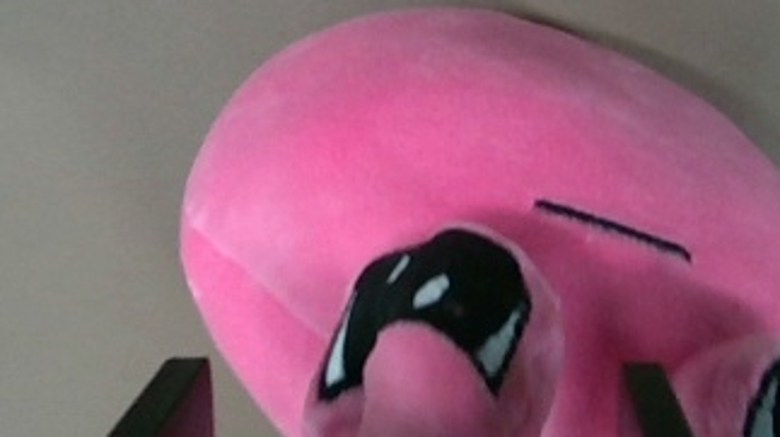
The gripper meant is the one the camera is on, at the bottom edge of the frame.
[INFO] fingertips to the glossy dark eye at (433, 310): 30 millimeters
